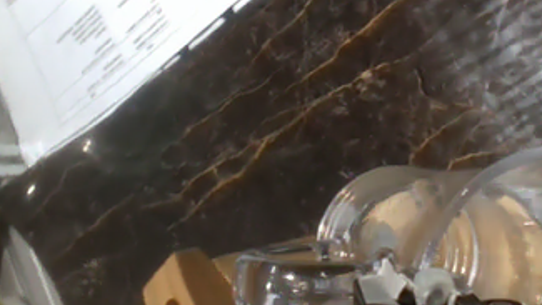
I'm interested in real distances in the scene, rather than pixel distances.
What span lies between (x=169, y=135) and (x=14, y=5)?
193 mm

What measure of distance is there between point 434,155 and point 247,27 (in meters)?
0.15

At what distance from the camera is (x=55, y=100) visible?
1.945 ft

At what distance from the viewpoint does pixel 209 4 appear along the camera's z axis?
52.1cm

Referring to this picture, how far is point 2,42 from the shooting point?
2.047ft

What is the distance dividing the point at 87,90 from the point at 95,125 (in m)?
0.03

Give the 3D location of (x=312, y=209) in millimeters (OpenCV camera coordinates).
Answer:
(26, 36, 478)

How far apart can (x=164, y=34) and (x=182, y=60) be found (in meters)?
0.03

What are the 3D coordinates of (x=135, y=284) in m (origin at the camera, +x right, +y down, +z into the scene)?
(-0.097, 0.095, 0.550)

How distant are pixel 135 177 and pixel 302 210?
0.14m

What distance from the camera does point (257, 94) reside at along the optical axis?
50.0 cm

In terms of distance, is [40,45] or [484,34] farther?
[40,45]

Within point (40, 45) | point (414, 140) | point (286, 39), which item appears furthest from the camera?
point (40, 45)

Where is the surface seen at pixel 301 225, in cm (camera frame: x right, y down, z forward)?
(1.9, 4.7, 48.2)

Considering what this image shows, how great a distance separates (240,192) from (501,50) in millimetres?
191

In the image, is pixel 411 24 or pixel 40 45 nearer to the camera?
pixel 411 24

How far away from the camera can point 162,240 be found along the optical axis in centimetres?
53.8

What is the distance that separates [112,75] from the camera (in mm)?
564

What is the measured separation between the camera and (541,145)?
0.41 m

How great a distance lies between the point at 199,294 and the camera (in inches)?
10.52

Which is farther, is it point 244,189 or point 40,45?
point 40,45

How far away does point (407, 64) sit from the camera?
447mm

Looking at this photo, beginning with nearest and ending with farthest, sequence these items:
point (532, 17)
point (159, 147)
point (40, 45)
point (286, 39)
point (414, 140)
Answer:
1. point (532, 17)
2. point (414, 140)
3. point (286, 39)
4. point (159, 147)
5. point (40, 45)
